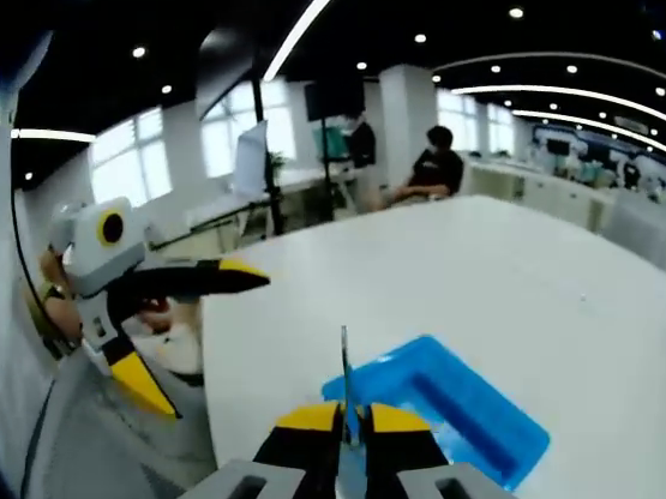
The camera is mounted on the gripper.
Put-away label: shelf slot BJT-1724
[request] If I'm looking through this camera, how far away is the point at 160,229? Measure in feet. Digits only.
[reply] 10.7
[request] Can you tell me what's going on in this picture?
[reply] A gripper with yellow-tipped fingers holds a thin upright object over a white table in a bright office-like room, with another gripper to the left and people in the background.
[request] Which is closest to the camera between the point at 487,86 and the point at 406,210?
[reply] point at 406,210
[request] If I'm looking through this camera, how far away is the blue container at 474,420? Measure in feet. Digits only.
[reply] 0.6
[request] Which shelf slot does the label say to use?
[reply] The label says to use shelf slot BJT-1724.
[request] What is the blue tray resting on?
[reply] The white table.
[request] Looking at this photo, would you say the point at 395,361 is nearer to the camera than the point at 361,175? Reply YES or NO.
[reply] YES.
